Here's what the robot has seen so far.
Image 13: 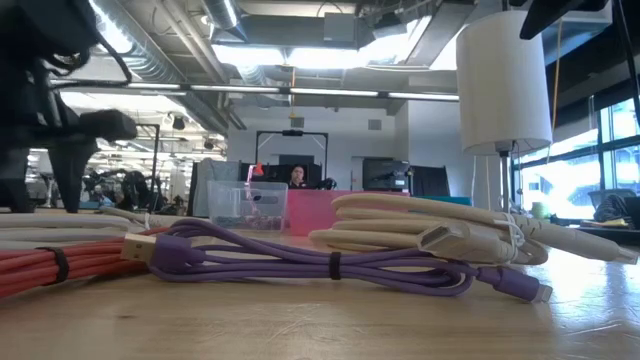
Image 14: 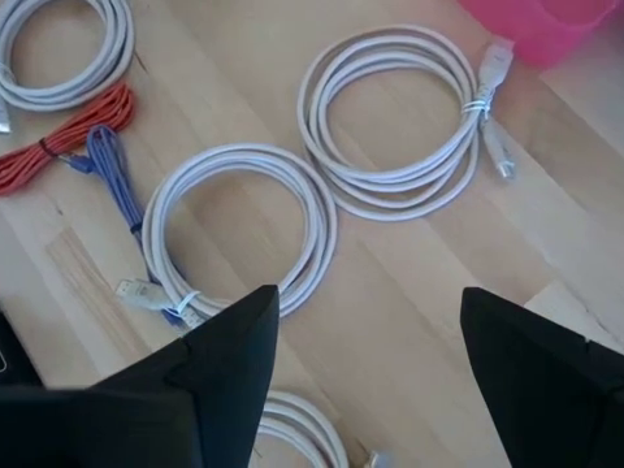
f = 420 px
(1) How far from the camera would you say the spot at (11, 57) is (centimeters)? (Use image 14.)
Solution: 41.6 cm.
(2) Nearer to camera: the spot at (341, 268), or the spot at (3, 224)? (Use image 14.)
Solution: The spot at (341, 268).
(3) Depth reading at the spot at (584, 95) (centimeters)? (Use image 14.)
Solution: 30.7 cm.
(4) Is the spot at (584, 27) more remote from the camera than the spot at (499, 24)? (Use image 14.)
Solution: No.
